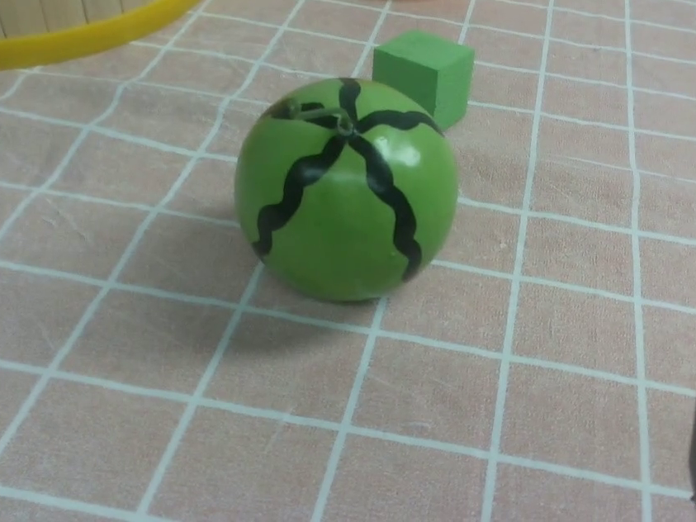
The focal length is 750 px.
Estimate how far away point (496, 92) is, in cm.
39.1
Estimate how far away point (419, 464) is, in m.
0.232
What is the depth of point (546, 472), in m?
0.235
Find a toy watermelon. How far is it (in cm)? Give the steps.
Pixel: (348, 187)
Opposite edges: (284, 96), (407, 281)
Apparent size = sqrt((407 - 284)**2 + (281 - 96)**2) = 222 px
Physical size ~ 7.2 cm
Distance from the camera = focal length * physical size / apparent size = 750 * 7.2 / 222 = 24.3 cm
